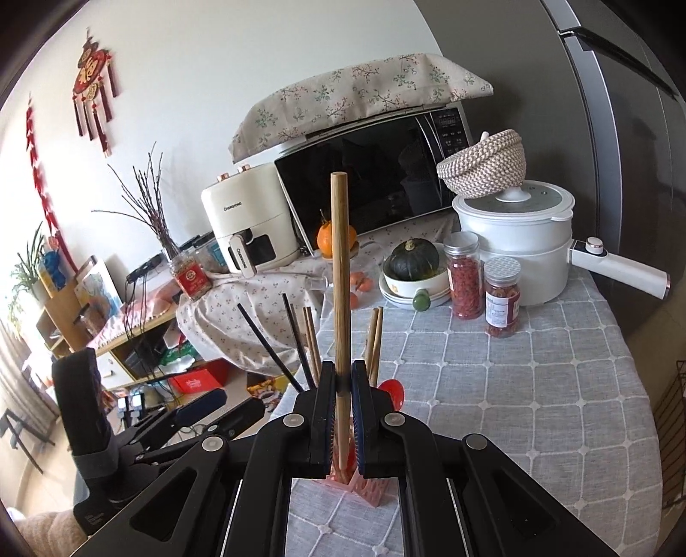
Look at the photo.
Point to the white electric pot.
[514, 240]
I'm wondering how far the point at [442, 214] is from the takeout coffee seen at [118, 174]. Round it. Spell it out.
Not in the image.
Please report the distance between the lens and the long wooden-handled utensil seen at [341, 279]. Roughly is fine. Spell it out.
One hundred ten millimetres.
